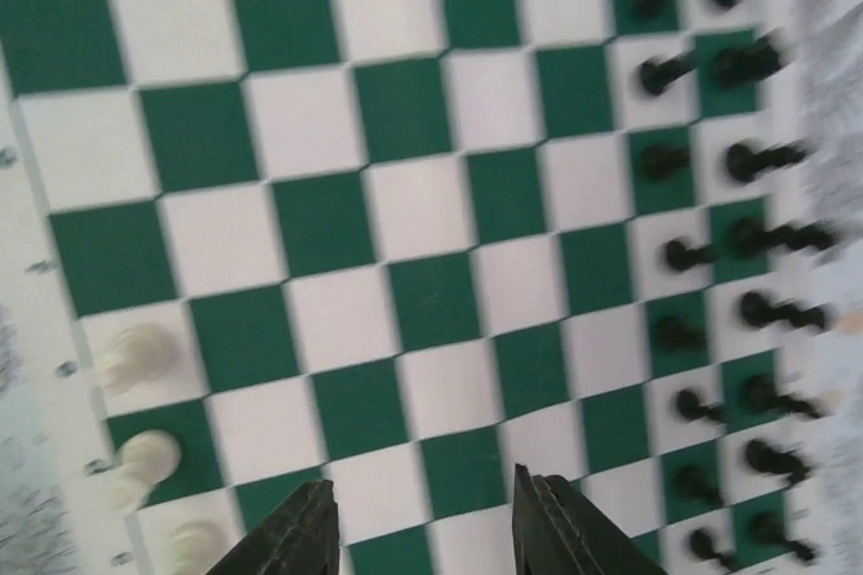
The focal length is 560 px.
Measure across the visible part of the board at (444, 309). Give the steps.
Real span ≈ 27.8 cm
Edge pixels: (66, 309), (734, 309)
Span in pixels = 734 − 66 = 668 px
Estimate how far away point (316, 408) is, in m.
0.22
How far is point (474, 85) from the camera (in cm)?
21.5
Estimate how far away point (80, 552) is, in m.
0.20
